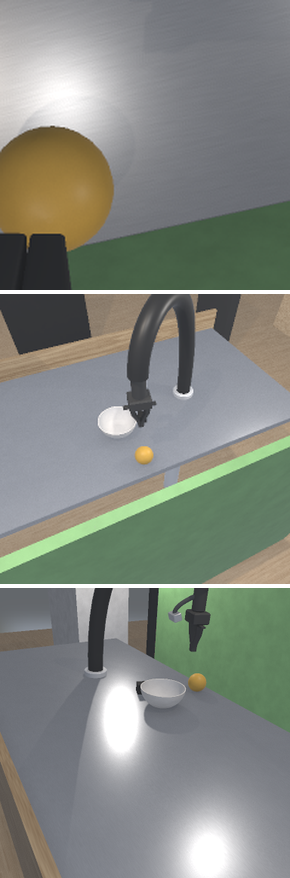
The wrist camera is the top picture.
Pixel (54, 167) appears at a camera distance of 0.208 meters.
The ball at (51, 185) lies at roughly 0.205 meters from the camera.
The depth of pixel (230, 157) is 0.287 meters.
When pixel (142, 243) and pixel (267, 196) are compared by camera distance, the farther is pixel (142, 243).
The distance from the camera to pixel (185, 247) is 0.739 meters.
